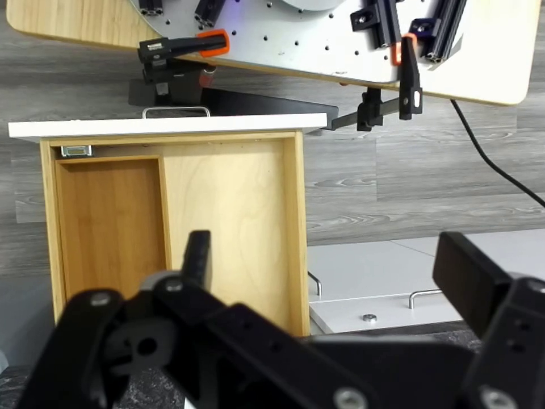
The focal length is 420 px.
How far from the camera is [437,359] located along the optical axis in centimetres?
9.3

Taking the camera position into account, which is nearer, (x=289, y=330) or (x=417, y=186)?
(x=289, y=330)

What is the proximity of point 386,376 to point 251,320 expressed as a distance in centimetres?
3.0

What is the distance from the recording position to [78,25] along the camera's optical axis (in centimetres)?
48.8

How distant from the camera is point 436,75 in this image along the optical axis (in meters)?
0.584

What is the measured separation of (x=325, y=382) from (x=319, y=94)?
142.5cm

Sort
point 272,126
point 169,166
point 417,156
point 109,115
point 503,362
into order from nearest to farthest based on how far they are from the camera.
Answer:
point 503,362, point 272,126, point 169,166, point 109,115, point 417,156

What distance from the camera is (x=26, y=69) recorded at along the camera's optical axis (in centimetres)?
126.4

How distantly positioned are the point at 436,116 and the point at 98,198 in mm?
1292

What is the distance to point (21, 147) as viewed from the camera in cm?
128.1

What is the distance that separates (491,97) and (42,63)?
126.1cm

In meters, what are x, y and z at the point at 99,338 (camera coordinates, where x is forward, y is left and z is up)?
(0.091, 0.039, -0.030)

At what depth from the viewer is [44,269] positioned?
1.325m

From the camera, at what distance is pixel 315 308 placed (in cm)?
76.4

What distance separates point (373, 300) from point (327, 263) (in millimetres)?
352

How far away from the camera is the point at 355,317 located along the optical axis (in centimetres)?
70.8

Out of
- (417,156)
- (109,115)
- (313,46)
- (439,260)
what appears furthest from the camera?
(417,156)

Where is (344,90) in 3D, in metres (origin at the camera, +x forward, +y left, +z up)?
(1.453, -0.247, 0.394)

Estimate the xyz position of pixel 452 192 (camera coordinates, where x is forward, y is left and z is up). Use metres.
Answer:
(1.589, -0.665, 0.045)

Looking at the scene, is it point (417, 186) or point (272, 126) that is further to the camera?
point (417, 186)

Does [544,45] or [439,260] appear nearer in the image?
[439,260]

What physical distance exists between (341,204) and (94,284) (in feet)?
3.314

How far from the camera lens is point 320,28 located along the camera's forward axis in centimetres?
53.5
